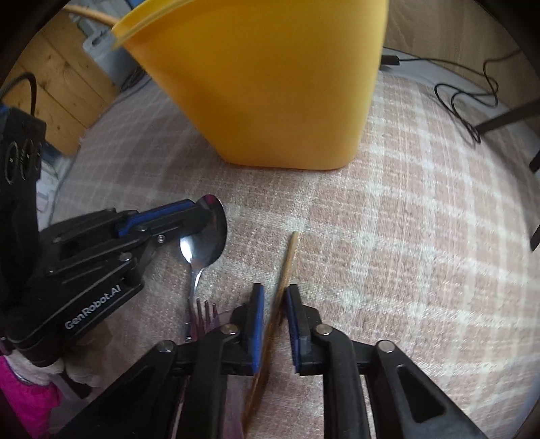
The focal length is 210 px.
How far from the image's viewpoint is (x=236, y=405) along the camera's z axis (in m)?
0.108

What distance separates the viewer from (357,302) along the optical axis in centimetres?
11.6

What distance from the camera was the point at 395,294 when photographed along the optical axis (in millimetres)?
111

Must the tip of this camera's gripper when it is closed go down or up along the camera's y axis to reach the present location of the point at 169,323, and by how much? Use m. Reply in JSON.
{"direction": "down", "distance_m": 0.032}

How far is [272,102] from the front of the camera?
8.8cm

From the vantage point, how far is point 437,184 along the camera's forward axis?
0.124m

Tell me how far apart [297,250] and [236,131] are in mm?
85

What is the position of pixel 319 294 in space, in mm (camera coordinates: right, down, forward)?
(29, 37, 122)

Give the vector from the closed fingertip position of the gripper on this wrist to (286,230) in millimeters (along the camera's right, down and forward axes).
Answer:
(8, -39, 11)

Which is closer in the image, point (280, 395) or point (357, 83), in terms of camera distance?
point (357, 83)

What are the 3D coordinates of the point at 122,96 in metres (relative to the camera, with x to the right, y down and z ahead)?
(-0.387, -0.356, 0.339)

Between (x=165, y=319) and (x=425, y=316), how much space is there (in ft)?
0.618

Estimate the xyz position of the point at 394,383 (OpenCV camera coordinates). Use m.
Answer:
(0.038, 0.047, 0.044)

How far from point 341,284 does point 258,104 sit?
0.113 meters

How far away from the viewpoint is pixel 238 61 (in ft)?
0.209

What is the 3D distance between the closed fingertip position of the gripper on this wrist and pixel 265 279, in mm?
10

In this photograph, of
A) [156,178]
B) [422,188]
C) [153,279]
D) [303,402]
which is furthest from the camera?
[156,178]

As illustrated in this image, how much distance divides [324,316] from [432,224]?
0.102 m

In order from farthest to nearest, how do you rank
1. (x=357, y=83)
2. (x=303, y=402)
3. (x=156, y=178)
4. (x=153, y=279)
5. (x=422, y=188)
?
(x=156, y=178) → (x=153, y=279) → (x=422, y=188) → (x=303, y=402) → (x=357, y=83)

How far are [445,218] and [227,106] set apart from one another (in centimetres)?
16.6

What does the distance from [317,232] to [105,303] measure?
0.131m

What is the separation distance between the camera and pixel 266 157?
14.2cm

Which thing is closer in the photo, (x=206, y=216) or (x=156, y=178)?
(x=206, y=216)

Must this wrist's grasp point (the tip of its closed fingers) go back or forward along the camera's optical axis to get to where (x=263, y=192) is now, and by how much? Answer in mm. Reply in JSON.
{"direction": "forward", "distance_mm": 23}

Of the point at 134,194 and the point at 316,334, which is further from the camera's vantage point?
the point at 134,194

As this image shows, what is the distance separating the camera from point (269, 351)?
0.117 meters

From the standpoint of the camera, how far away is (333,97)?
0.259ft
